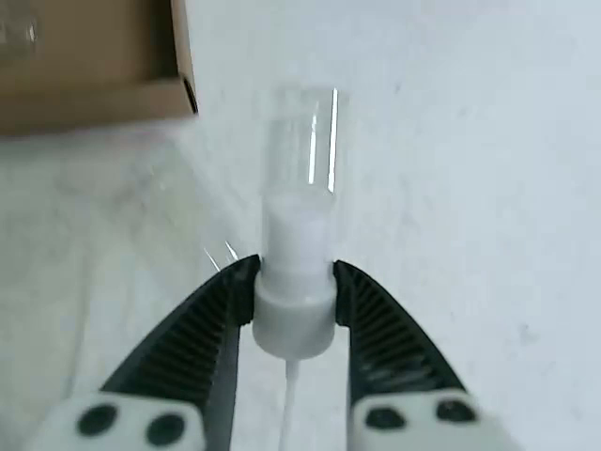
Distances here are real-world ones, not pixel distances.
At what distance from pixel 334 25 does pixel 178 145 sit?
151 millimetres

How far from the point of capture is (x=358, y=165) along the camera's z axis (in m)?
0.312

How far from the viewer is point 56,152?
282mm

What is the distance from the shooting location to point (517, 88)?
0.341m

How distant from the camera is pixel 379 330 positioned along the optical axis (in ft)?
0.342

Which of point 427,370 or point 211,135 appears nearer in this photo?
point 427,370

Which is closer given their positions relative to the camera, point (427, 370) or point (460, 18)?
point (427, 370)

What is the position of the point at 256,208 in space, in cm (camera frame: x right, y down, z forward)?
(-3.7, -1.2, 29.5)

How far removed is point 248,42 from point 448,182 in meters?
0.182

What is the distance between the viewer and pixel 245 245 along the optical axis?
28.8cm

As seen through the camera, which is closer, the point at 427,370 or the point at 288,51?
the point at 427,370

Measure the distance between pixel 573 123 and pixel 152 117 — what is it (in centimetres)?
32.7

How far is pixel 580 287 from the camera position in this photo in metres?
0.319

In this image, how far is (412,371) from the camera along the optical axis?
0.090 m

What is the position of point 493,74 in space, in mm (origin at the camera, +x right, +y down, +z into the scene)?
(147, -120, 339)

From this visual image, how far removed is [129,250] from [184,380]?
0.213 m

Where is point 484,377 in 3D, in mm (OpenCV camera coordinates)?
(122, 106, 296)

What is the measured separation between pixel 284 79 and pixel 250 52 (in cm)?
3.2

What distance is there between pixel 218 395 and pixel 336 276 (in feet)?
0.182

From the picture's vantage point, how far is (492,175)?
12.85 inches

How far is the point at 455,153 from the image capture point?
1.063 feet
